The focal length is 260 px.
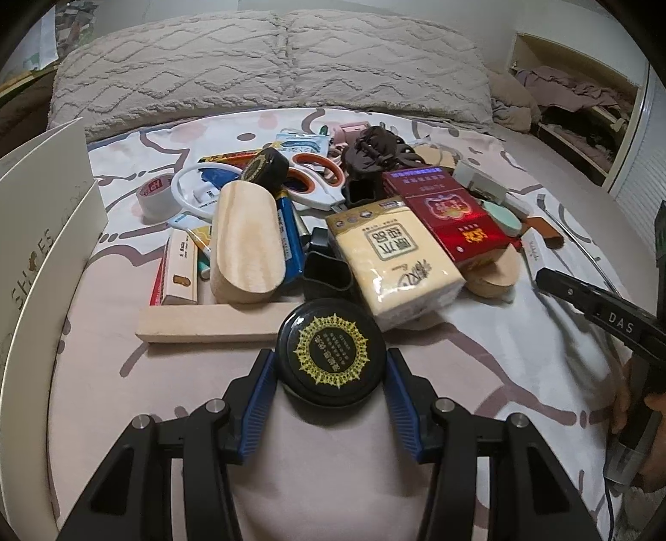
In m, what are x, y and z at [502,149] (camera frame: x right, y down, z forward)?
(0.354, -0.261, 0.427)

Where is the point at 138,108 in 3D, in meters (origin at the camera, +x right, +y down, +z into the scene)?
(-0.410, -0.362, 0.368)

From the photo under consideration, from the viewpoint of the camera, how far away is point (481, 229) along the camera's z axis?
150 mm

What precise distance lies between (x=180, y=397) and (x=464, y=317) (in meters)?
0.172

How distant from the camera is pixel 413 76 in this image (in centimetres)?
55.3

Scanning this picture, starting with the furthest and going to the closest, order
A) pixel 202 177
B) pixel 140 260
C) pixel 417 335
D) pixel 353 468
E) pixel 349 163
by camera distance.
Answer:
pixel 202 177
pixel 349 163
pixel 140 260
pixel 417 335
pixel 353 468

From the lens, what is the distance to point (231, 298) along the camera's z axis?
0.421 feet

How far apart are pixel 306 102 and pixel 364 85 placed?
0.517 feet

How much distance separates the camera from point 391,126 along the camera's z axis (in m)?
0.328

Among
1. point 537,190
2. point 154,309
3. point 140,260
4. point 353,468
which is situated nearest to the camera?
point 353,468

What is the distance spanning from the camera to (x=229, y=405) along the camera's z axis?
0.072 metres

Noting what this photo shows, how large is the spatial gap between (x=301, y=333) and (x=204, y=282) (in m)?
0.085

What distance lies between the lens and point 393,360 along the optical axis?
0.342 ft

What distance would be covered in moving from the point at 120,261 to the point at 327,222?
16.8 centimetres

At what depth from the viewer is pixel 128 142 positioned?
0.283 metres

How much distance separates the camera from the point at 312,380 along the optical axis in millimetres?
97

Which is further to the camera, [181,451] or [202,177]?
[202,177]

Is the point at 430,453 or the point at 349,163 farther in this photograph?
the point at 349,163

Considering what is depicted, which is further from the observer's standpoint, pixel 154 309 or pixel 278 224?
pixel 278 224

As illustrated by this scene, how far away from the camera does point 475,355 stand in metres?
0.133

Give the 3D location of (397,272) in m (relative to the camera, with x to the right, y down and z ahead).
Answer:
(0.032, 0.001, 0.128)

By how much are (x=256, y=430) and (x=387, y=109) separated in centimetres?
69.2

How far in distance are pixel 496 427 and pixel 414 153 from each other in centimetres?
21.5
